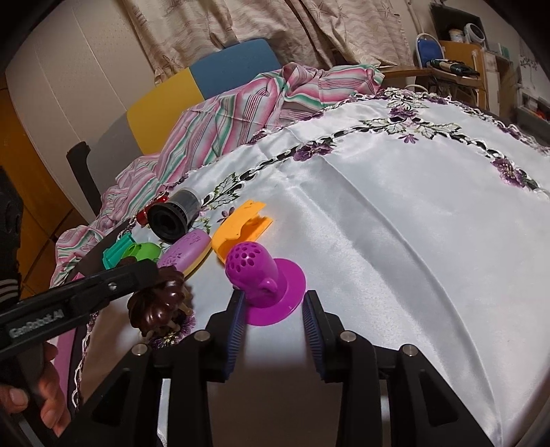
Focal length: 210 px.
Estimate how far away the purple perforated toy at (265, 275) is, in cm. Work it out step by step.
Real span ≈ 5.3 cm
Opposite edges: (250, 241), (284, 318)
Span in the image = √((284 − 250)² + (318 − 241)²) = 84 px
Distance = focal length × real span ÷ span in the image = 210 × 5.3 ÷ 84 = 13.2 cm
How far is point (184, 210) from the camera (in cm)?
24.0
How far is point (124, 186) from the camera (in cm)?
70.1
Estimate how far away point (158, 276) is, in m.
0.135
